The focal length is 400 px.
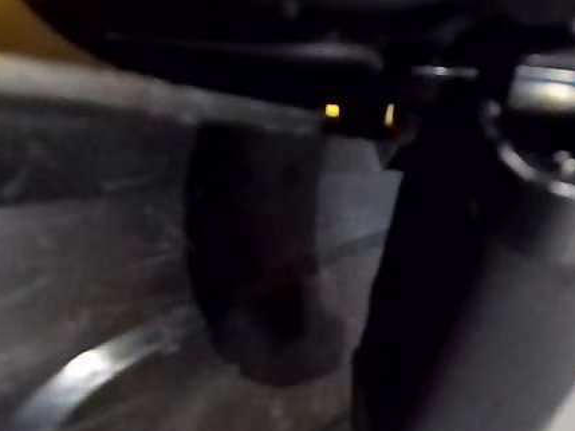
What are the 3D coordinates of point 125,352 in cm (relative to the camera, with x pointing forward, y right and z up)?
(7.6, -3.0, -2.5)

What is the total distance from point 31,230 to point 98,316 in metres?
0.018

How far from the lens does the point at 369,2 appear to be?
0.151ft

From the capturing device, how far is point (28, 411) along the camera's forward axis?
0.068m

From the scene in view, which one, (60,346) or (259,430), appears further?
(259,430)

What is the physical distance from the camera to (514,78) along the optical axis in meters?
0.050

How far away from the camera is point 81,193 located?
7.1 cm

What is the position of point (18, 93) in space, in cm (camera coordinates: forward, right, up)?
(5.9, -3.8, 1.7)

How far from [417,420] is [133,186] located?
6.4cm

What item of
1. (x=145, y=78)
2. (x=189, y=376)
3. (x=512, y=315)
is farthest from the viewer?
(x=189, y=376)

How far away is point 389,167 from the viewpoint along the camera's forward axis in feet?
0.274

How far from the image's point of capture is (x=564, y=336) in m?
0.048

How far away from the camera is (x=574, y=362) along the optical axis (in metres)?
0.051

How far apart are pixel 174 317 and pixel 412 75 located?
6.4 centimetres

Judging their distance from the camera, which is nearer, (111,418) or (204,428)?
(111,418)

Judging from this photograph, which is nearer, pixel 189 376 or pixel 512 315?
pixel 512 315

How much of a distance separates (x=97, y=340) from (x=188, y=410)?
0.107 ft

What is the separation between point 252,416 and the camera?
108mm

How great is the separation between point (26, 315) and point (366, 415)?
61mm

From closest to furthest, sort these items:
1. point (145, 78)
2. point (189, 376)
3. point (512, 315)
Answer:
point (512, 315)
point (145, 78)
point (189, 376)

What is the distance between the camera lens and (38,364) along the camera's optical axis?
0.227 ft

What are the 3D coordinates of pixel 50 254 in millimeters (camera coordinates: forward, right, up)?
(71, -40, -7)

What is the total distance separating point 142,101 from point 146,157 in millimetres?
10
